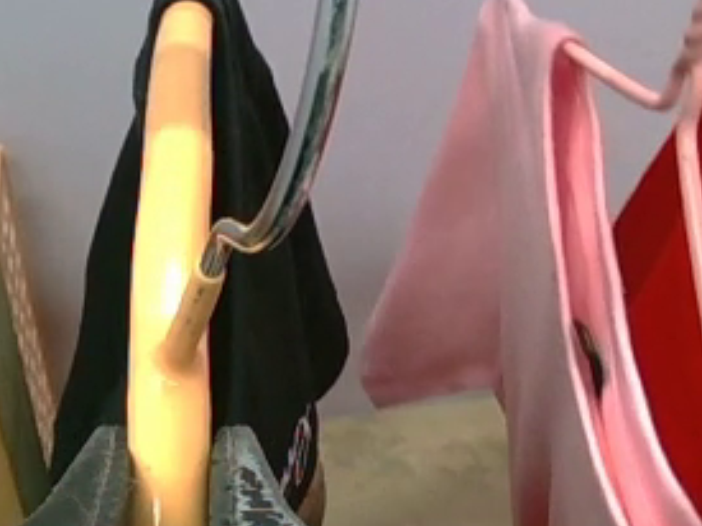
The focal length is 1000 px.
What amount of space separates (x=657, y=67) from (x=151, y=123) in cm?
53.1

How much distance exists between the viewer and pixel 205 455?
12.8 centimetres

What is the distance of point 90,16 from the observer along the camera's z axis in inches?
21.07

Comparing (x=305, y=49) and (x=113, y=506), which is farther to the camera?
(x=305, y=49)

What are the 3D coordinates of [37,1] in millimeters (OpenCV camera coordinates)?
(-170, -141, 522)

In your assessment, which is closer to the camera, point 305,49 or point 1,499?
point 1,499

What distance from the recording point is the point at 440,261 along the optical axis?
492 mm

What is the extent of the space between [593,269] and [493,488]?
459mm

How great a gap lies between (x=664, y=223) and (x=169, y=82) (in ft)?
1.24

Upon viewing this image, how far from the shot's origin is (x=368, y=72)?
1.967ft

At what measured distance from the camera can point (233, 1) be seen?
0.712 feet

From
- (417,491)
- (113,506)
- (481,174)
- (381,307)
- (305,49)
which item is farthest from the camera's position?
(417,491)

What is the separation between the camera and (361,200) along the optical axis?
65.5cm

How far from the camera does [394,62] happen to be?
23.55 inches

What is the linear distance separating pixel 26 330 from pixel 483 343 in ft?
0.92

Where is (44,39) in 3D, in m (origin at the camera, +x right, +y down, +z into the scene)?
(-0.170, -0.124, 0.537)

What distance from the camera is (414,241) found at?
499 mm

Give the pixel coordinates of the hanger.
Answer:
(167,223)
